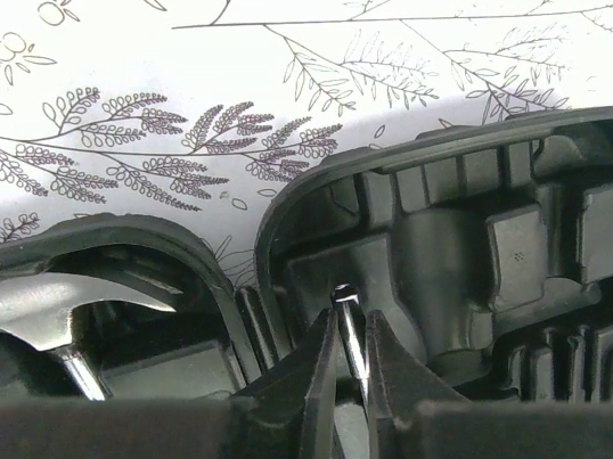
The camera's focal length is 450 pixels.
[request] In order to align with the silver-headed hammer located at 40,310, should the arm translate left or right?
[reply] left
